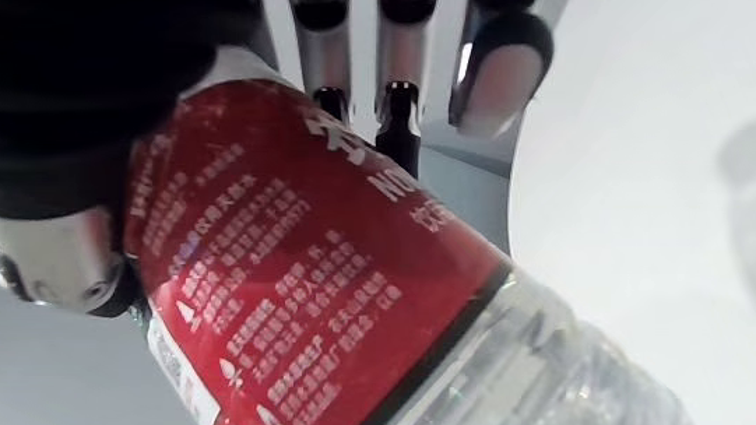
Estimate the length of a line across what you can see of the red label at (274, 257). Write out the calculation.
True span ≈ 5.5 cm
Endpoints: (170, 375), (372, 149)
Span in the image = √((372 − 170)² + (375 − 149)²) = 303 px
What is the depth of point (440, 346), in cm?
6.1
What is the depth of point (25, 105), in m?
0.050
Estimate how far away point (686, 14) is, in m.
0.278
